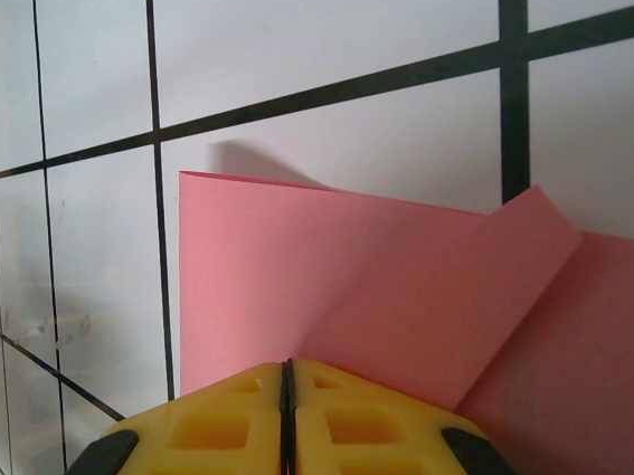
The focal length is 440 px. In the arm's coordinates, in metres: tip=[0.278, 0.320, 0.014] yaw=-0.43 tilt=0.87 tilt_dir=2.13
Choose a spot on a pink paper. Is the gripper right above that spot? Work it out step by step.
Pink paper: at (423, 333)
Going straight down, the gripper lands at: (306, 377)
Gap right in the picture ≈ 0.029 m
Gap up in the picture ≈ 0.016 m
Picture right, in the arm's axes = (cos(yaw), sin(yaw)) = (cos(-0.43), sin(-0.43)) = (0.909, -0.417)
Picture up, in the arm's axes = (-sin(yaw), cos(yaw)) = (0.417, 0.909)
Move = gap right × picture right + gap up × picture up = 0.029 × (0.909, -0.417) + 0.016 × (0.417, 0.909) = (0.033, 0.002) m
Target = tip + move = (0.278, 0.320) + (0.033, 0.002) = (0.311, 0.322) m
Distance to move = √(0.033² + 0.002²) = 0.033 m
Lined up (within 0.02 m)? 0.033 ≥ 0.02, so no
